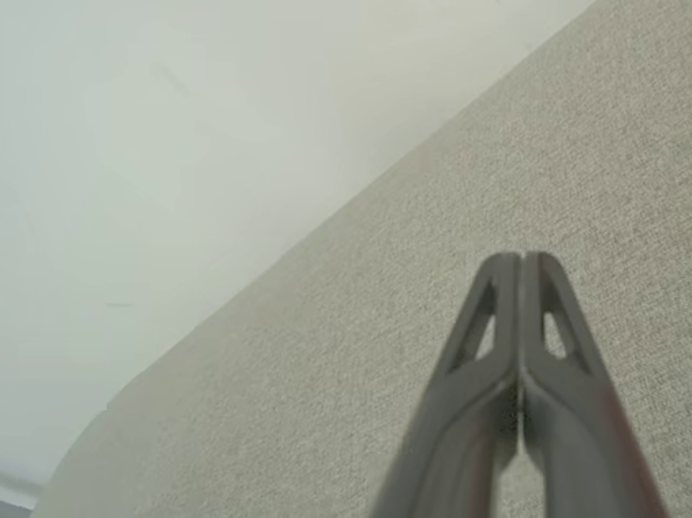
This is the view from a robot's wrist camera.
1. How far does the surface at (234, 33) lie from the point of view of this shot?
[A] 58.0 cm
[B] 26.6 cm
[A]
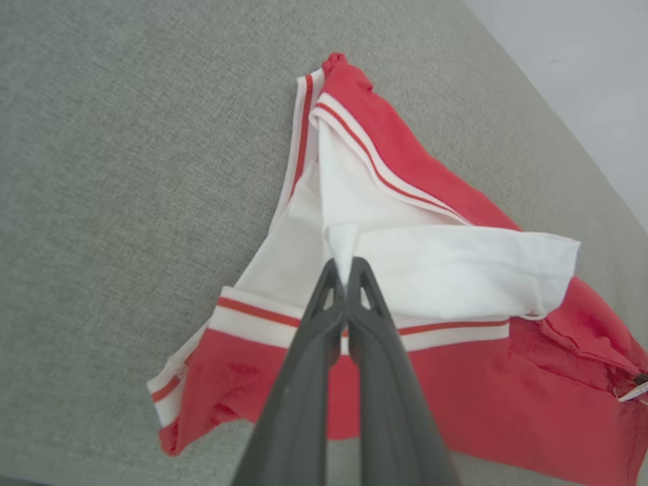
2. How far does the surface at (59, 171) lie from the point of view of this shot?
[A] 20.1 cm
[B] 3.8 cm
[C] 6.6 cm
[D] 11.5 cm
[D]
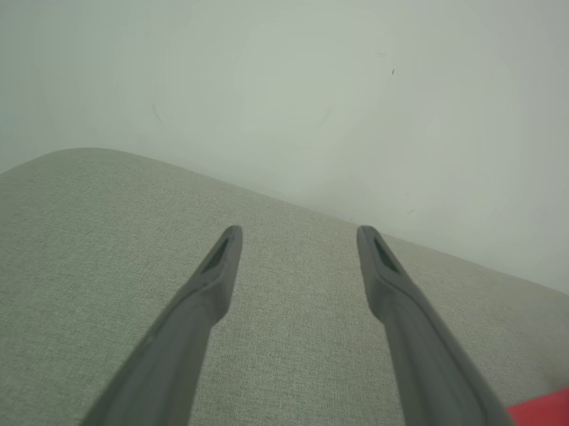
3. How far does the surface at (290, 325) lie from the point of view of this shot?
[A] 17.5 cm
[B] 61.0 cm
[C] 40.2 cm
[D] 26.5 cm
[D]
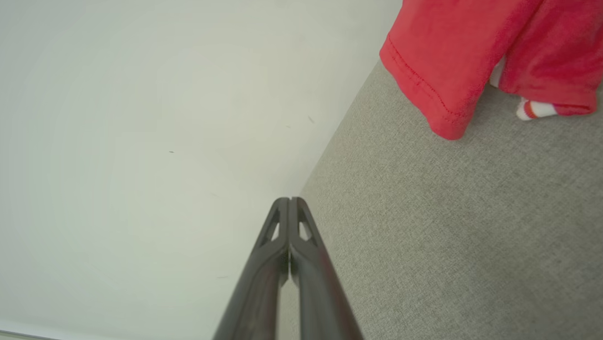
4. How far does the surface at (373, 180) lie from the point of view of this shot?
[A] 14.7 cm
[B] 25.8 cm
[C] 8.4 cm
[B]
